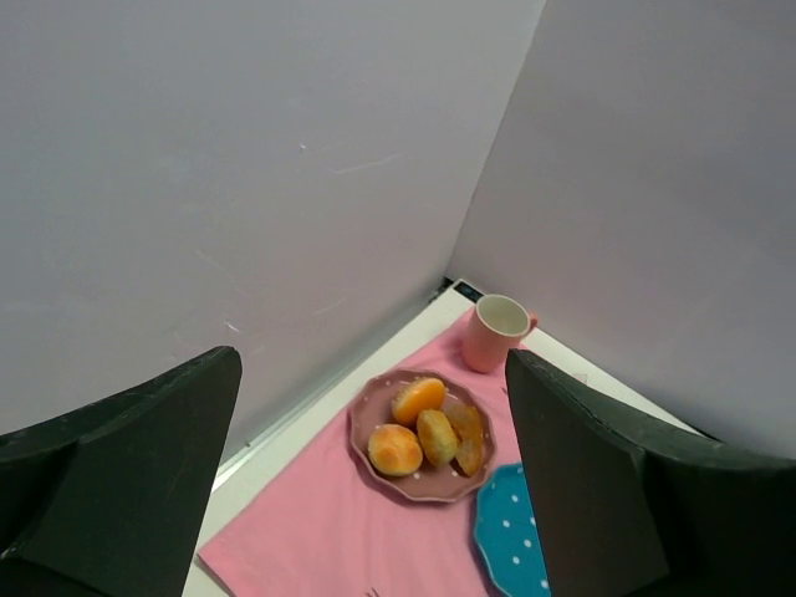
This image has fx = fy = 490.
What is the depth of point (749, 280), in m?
0.649
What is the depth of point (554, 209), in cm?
74.7
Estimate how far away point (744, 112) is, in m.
0.567
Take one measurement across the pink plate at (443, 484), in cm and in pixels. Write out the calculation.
True size ≈ 19.2 cm
Edge pixels: (350, 435), (493, 435)
Size in the image = 493 - 350 = 143 px
